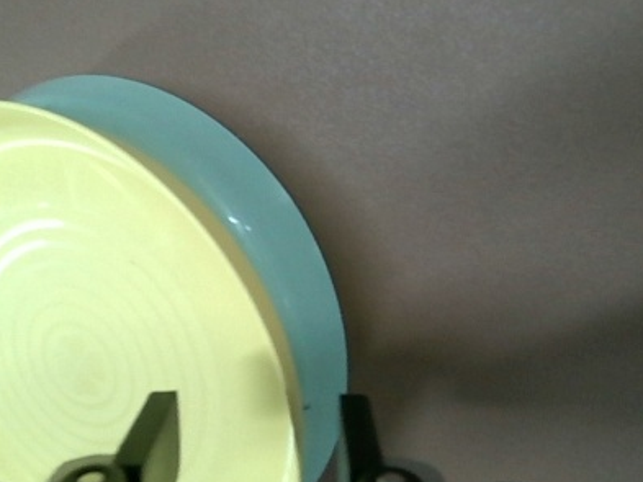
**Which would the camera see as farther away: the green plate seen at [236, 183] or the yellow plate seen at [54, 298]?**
Looks like the yellow plate.

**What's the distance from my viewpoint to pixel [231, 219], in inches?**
Roughly 7.4 inches.

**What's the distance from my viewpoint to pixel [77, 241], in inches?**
Depth: 8.3 inches.

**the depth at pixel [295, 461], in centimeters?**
I'd say 18.5 centimeters.

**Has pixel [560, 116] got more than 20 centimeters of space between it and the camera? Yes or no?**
No

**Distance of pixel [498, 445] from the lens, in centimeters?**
I'd estimate 19.4 centimeters.

